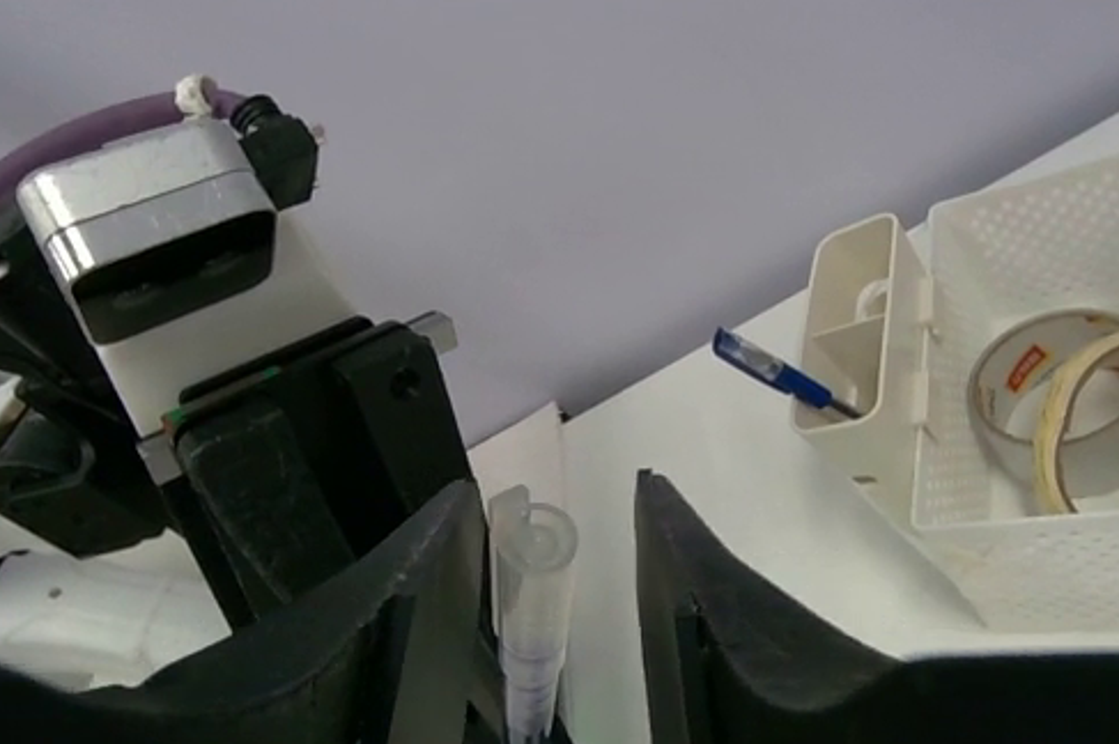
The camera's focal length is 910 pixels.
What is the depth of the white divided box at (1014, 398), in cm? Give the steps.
True size ≈ 22.1 cm
Edges: (965, 198), (1070, 627)
Apparent size = √((1070 − 965)² + (627 − 198)²) = 442 px
Depth = focal length × true size ÷ apparent size = 910 × 22.1 ÷ 442 = 45.5 cm
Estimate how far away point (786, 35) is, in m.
0.565
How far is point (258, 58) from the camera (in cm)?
55.4
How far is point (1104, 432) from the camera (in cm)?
41.1
